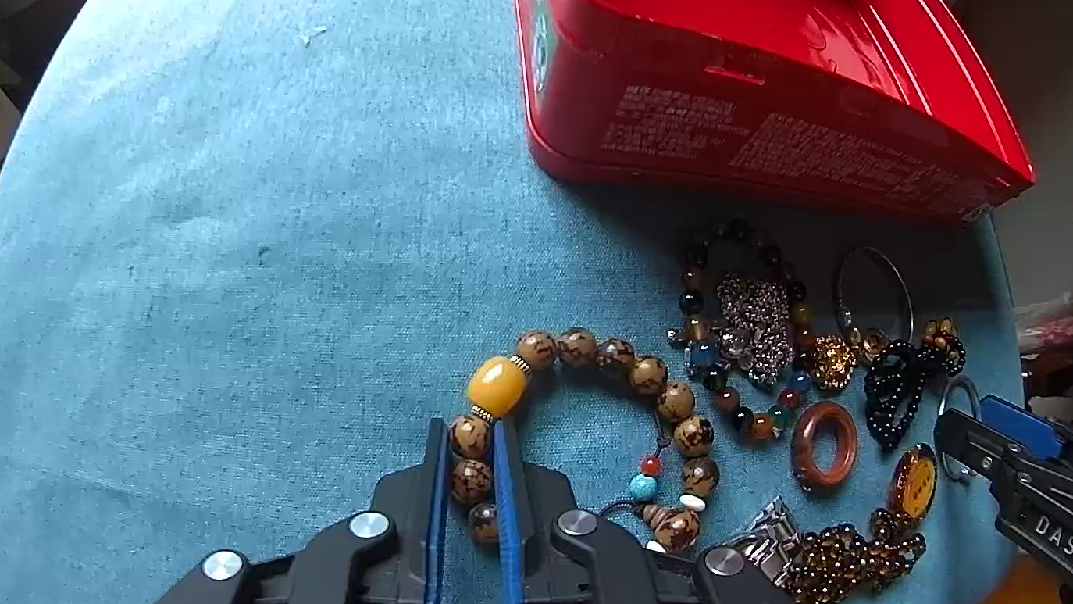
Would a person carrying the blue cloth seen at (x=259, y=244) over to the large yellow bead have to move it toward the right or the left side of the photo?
right

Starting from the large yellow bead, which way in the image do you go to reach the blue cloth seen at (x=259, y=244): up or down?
up

